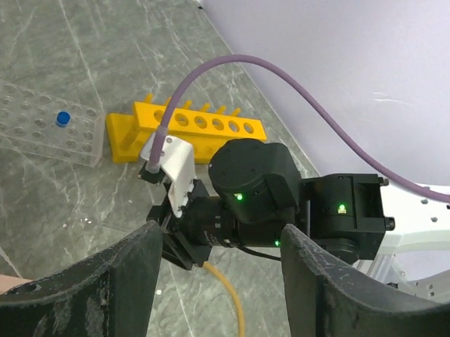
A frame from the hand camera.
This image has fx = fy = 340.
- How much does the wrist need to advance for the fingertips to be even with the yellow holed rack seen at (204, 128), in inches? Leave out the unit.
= 11.8
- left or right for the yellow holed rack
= left
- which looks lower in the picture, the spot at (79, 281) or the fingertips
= the spot at (79, 281)
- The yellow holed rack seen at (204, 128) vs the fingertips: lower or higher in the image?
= higher
